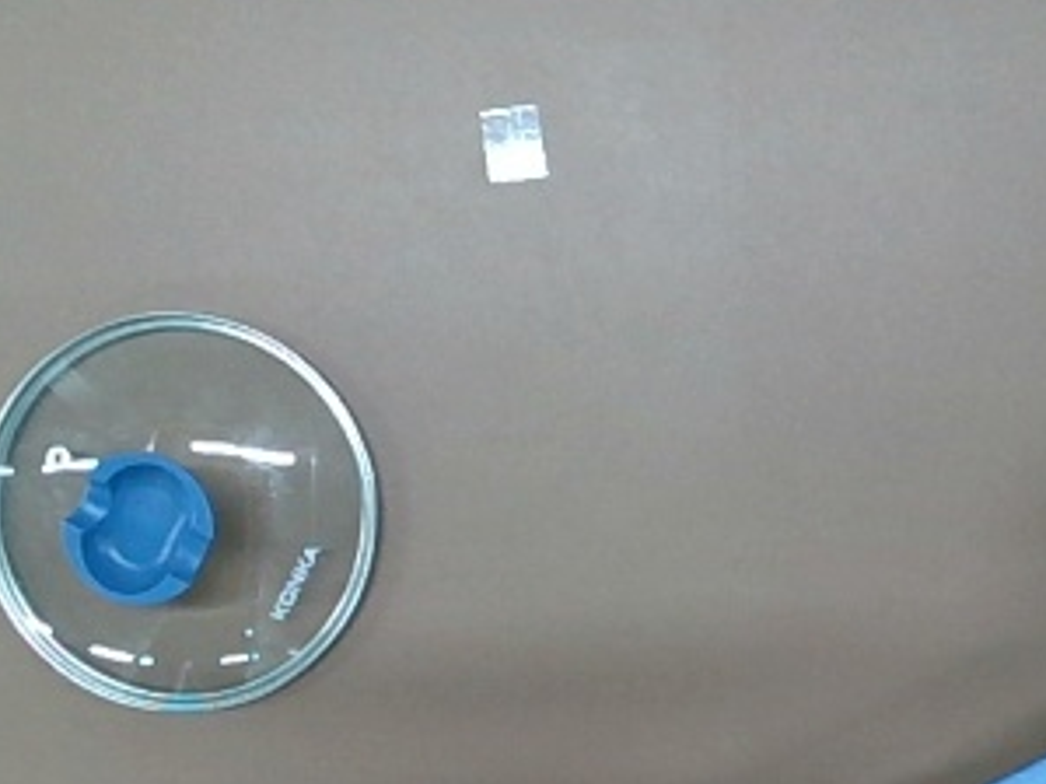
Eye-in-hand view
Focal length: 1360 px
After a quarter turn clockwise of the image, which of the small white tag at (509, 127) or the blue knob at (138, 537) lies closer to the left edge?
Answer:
the blue knob
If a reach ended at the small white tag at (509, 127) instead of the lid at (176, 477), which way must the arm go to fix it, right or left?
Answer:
left
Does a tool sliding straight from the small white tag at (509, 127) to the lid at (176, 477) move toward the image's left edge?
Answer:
yes
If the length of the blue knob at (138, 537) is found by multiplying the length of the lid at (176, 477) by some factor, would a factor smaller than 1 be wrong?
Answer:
no
